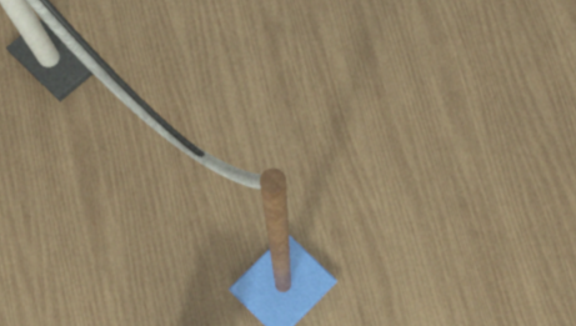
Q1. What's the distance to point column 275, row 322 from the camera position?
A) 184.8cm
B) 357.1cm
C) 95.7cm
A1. C) 95.7cm

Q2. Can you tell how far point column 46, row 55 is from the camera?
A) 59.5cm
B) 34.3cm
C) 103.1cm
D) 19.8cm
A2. C) 103.1cm

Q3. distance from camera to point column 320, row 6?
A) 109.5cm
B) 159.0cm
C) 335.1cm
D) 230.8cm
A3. A) 109.5cm

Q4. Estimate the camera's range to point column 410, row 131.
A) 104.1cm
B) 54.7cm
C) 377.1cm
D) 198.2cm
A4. A) 104.1cm

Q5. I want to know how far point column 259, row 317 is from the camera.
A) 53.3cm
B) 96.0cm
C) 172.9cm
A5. B) 96.0cm

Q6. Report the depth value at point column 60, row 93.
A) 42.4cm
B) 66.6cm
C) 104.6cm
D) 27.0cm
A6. C) 104.6cm

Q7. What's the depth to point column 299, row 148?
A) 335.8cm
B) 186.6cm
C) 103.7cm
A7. C) 103.7cm

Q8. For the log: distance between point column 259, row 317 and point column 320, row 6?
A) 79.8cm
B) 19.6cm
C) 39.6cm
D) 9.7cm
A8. C) 39.6cm

